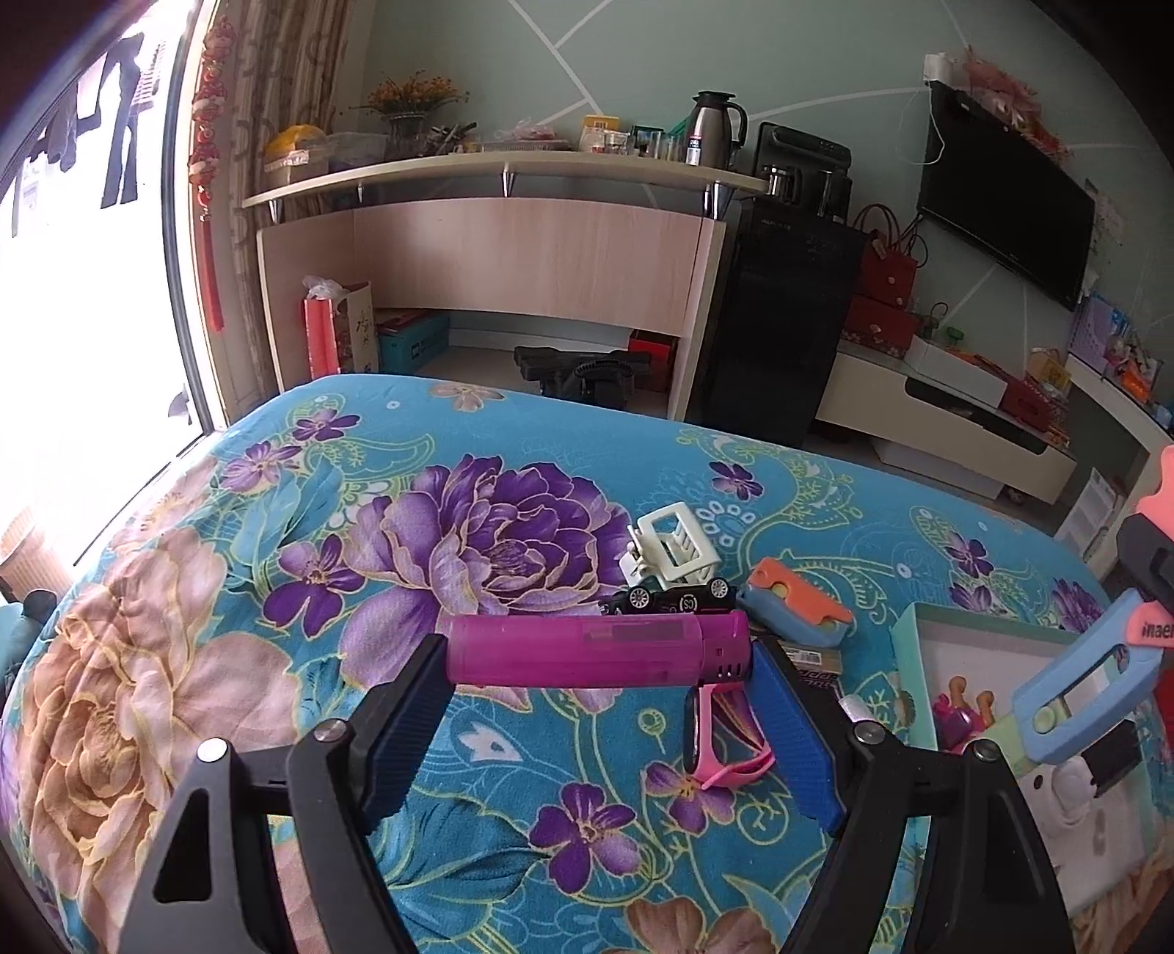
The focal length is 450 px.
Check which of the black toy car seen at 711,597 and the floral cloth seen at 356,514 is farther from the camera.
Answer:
The floral cloth
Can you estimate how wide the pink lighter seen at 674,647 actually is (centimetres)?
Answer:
About 1.8 centimetres
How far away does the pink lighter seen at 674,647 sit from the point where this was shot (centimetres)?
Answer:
About 11.1 centimetres
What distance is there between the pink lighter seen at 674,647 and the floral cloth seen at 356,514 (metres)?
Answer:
About 0.254 metres
